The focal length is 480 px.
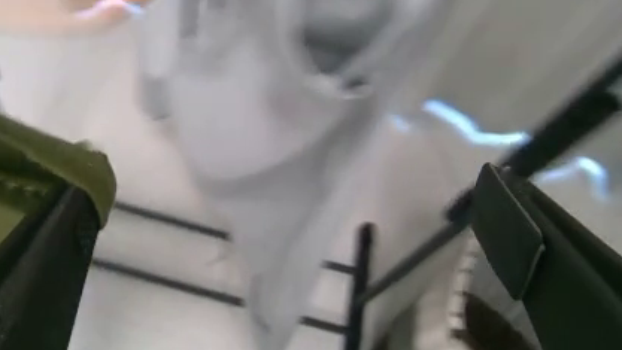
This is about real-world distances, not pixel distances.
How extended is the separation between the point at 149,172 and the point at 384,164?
62.1 cm

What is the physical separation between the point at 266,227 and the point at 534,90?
3.250 feet

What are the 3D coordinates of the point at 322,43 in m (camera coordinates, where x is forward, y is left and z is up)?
(0.310, -0.007, 0.083)

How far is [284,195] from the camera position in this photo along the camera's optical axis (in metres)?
0.495

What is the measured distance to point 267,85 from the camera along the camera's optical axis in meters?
0.432

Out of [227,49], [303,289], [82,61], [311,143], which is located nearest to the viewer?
[311,143]

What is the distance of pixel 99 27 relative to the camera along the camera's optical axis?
134.6cm

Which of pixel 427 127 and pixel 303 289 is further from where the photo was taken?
pixel 427 127

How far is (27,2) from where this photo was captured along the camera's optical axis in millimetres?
1332

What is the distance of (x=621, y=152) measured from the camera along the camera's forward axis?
1.392 m

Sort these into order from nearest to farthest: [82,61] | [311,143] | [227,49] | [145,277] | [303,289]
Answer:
[311,143] → [227,49] → [303,289] → [145,277] → [82,61]

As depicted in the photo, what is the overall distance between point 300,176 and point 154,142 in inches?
34.27

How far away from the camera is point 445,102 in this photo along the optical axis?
55.64 inches

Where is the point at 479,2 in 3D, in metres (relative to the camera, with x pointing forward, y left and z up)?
(1.117, -0.367, 0.380)

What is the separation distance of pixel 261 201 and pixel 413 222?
0.798 meters

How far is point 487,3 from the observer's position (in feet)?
3.662

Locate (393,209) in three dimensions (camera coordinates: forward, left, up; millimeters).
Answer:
(1281, -210, -88)

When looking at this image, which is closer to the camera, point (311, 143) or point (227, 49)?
point (311, 143)

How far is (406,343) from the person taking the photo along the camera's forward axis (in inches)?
32.70

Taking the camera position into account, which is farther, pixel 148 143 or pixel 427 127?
pixel 427 127

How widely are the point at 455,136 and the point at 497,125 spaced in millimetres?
115

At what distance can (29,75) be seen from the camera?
121.2 centimetres

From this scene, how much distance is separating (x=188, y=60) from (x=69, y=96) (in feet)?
2.808
